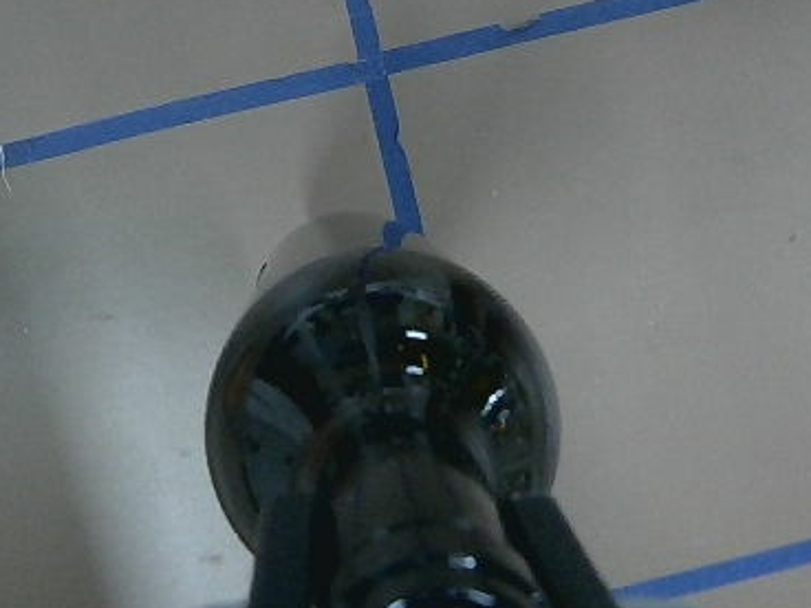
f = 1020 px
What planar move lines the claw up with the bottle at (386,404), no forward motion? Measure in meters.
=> 0.003 to the left and 0.018 up
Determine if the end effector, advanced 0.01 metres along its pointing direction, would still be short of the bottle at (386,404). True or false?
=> True
